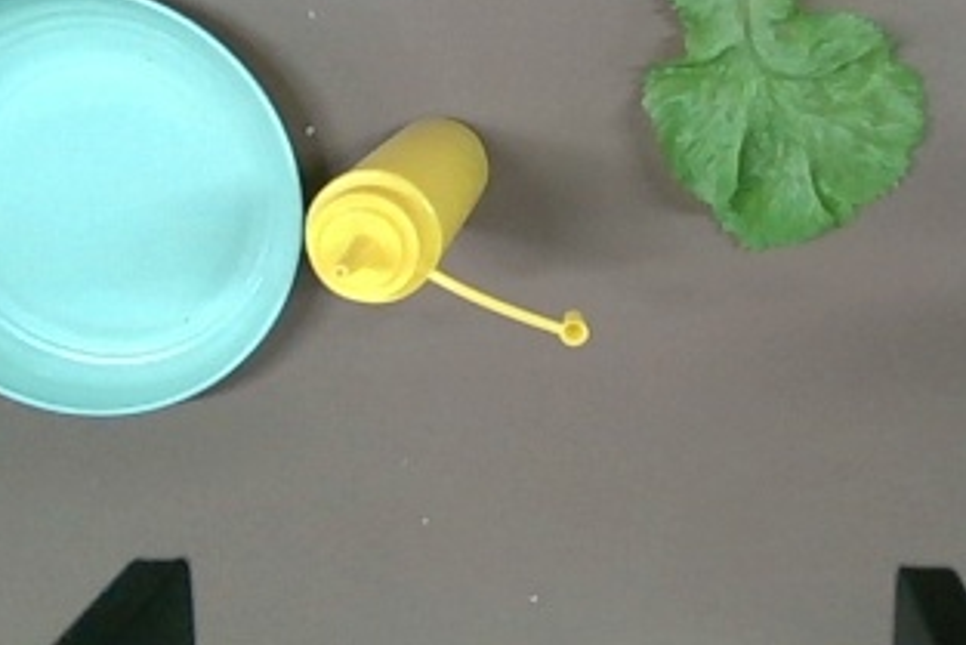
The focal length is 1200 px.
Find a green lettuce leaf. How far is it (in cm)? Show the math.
Pixel: (779, 75)
Edge pixels: (657, 144), (837, 13)
Span in pixels = √((837 − 657)² + (144 − 13)²) = 223 px
Real span ≈ 9.7 cm
Depth = focal length × real span / span in pixels = 1200 × 9.7 / 223 = 52.2 cm
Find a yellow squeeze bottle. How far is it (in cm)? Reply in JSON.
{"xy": [396, 211], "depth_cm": 40.3}
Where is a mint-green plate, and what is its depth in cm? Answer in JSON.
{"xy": [81, 195], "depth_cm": 54.8}
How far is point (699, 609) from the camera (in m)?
0.595
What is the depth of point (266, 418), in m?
0.575
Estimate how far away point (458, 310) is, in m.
0.565
